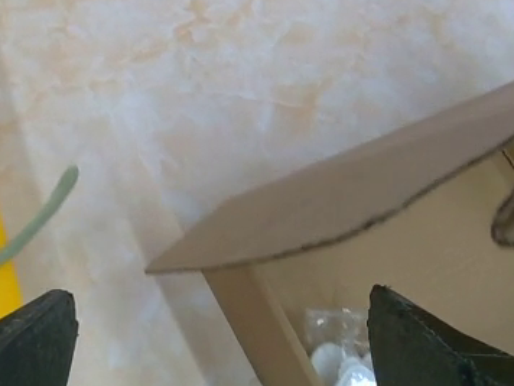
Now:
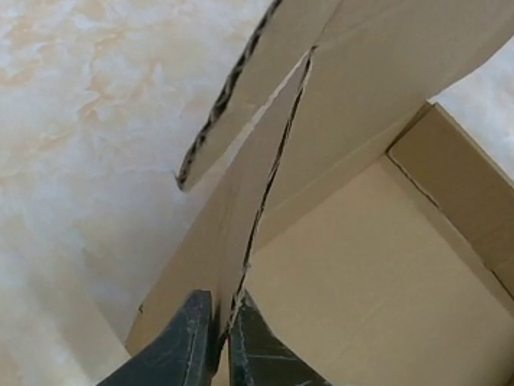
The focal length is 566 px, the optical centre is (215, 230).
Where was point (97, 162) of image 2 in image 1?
[186, 80]
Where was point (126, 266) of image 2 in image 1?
[201, 183]
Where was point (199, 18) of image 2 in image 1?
out of view
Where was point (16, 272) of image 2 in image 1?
[96, 171]
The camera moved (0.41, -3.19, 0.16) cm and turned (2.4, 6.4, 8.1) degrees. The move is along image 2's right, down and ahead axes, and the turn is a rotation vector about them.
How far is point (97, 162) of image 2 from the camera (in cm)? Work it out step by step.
Same point in image 1: (186, 80)
Lens distortion: small
With the camera's turn undone = (186, 80) rotated by (-2.4, -6.4, -8.1) degrees = (103, 113)
Shift in y = 113 − 162 = -49 px
Pixels from centre = 113 − 230 = -117 px
Depth = (focal length × move down − pixels from centre × move ahead) / shift = (566 × (-3.19) − (-117) × 0.16) / (-49) = (-1805.54 − (-18.72)) / (-49) = -1786.82 / (-49) = 36.5 cm
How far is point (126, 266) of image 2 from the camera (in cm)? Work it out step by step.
Same point in image 1: (201, 183)
Lens distortion: small
With the camera's turn undone = (201, 183) rotated by (-2.4, -6.4, -8.1) degrees = (133, 213)
Shift in y = 213 − 266 = -53 px
Pixels from centre = 213 − 230 = -17 px
Depth = (focal length × move down − pixels from centre × move ahead) / shift = (566 × (-3.19) − (-17) × 0.16) / (-53) = (-1805.54 − (-2.72)) / (-53) = -1802.82 / (-53) = 34.0 cm
